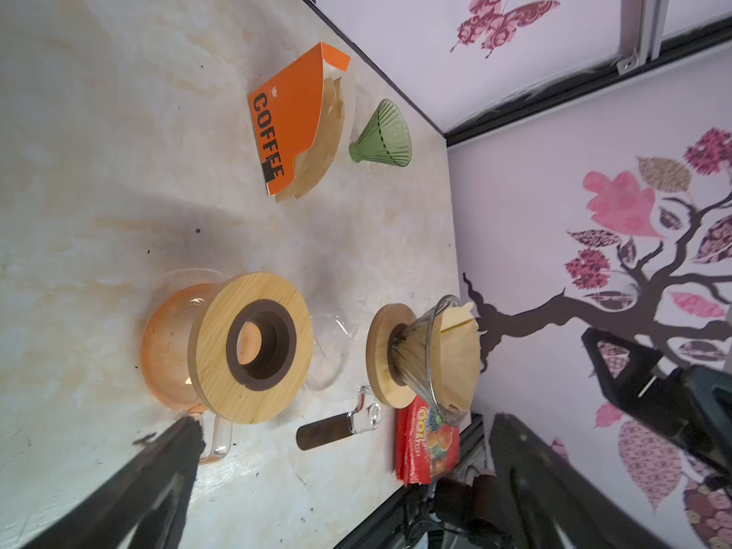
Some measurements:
closer one? pixel (392,308) / pixel (676,487)
Pixel (392,308).
closer one? pixel (184,123) / pixel (30,85)
Pixel (30,85).
What is the Euclidean distance between pixel (30,85) and pixel (676,487)? A rough figure will do.
1.06 m.
Distance of pixel (563,90) from the lens? A rough figure will do.
0.76 m.
Give the 3D distance separating pixel (599,327) and pixel (583,257). A rough figure will do.
0.15 m.
quick q: pixel (583,257) under 0.36 m from the cam? Answer yes or no.
No.
